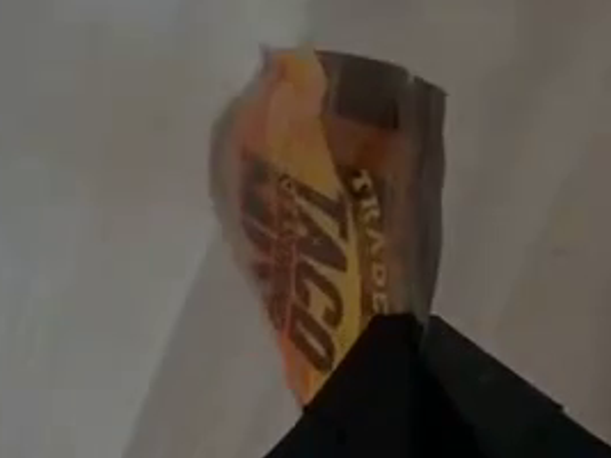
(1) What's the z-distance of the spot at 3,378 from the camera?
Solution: It's about 0.282 m away.
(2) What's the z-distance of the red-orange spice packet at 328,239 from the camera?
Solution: It's about 0.125 m away.
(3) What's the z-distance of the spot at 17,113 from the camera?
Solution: It's about 0.264 m away.
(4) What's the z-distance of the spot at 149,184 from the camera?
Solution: It's about 0.277 m away.
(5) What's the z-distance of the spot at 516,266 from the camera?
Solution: It's about 0.313 m away.
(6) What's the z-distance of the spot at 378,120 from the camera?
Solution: It's about 0.127 m away.
